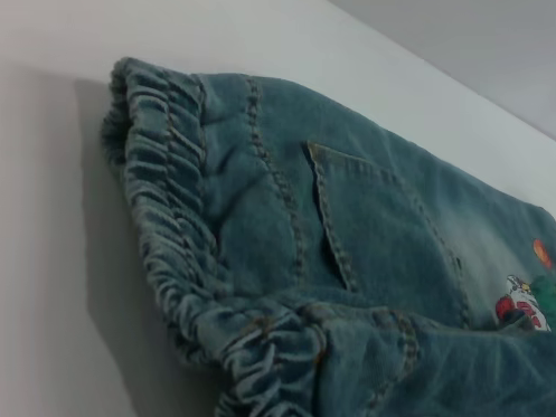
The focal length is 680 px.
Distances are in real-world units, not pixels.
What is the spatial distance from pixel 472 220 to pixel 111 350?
0.344m

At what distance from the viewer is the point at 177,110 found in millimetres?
279

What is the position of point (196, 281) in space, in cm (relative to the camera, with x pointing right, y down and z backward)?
(-2.9, 2.6, -24.4)

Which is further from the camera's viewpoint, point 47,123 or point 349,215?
point 349,215

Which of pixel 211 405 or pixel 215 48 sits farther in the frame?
pixel 215 48

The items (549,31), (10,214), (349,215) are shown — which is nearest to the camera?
(10,214)

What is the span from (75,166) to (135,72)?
0.144ft

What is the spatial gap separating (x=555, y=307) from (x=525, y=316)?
114 millimetres

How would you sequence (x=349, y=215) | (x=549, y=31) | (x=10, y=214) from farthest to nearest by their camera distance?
(x=549, y=31), (x=349, y=215), (x=10, y=214)

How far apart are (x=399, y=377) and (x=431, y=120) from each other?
334mm

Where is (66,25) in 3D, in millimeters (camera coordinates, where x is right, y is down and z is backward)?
(-93, -81, -304)

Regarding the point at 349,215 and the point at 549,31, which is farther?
the point at 549,31

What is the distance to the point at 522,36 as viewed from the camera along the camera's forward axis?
64.4 cm

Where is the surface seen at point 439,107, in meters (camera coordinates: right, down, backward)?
(0.143, -0.089, -0.610)

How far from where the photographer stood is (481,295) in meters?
0.447

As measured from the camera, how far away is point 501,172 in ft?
2.104

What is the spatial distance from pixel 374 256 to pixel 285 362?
14.6 cm

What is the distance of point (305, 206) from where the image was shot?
33.2 cm

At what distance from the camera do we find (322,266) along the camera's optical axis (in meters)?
0.322

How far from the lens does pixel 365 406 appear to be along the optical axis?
27.1 centimetres

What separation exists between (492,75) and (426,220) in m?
0.315

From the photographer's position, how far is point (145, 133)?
26.0 cm

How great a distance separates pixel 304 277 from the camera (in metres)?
0.302
